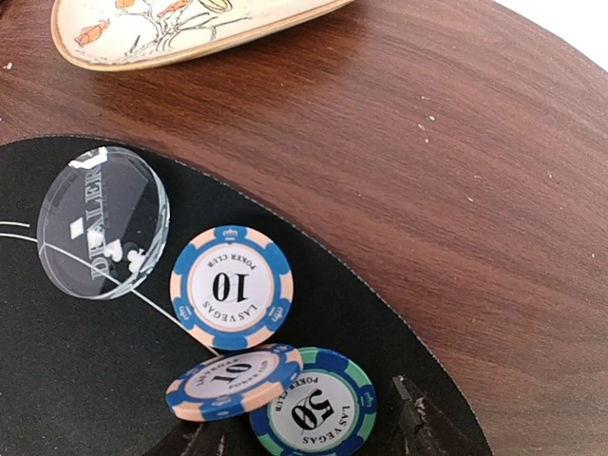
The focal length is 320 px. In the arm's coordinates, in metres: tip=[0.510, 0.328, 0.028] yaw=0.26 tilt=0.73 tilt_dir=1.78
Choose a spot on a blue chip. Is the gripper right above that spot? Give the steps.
Blue chip: pixel (231, 277)
Going straight down, the gripper lands at: (313, 398)
Error right in the picture ≈ -0.026 m
Error up in the picture ≈ 0.038 m
Picture right, in the arm's axes = (cos(yaw), sin(yaw)) = (cos(0.26), sin(0.26)) = (0.966, 0.257)
Picture up, in the arm's axes = (-sin(yaw), cos(yaw)) = (-0.257, 0.966)
Move = error right × picture right + error up × picture up = -0.026 × (0.966, 0.257) + 0.038 × (-0.257, 0.966) = (-0.035, 0.030) m
Target = tip + move = (0.510, 0.328) + (-0.035, 0.030) = (0.475, 0.358) m
Distance to move = √((-0.035)² + 0.030²) = 0.046 m
Lined up (within 0.02 m)? 0.046 ≥ 0.02, so no
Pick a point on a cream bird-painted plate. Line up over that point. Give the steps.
Cream bird-painted plate: pixel (102, 35)
Going straight down, the gripper lands at: (313, 398)
Error right in the picture ≈ -0.109 m
Error up in the picture ≈ 0.161 m
Picture right, in the arm's axes = (cos(yaw), sin(yaw)) = (cos(0.26), sin(0.26)) = (0.966, 0.257)
Picture up, in the arm's axes = (-sin(yaw), cos(yaw)) = (-0.257, 0.966)
Move = error right × picture right + error up × picture up = -0.109 × (0.966, 0.257) + 0.161 × (-0.257, 0.966) = (-0.147, 0.128) m
Target = tip + move = (0.510, 0.328) + (-0.147, 0.128) = (0.363, 0.456) m
Distance to move = √((-0.147)² + 0.128²) = 0.195 m
Lined up already (within 0.02 m)? 0.195 ≥ 0.02, so no
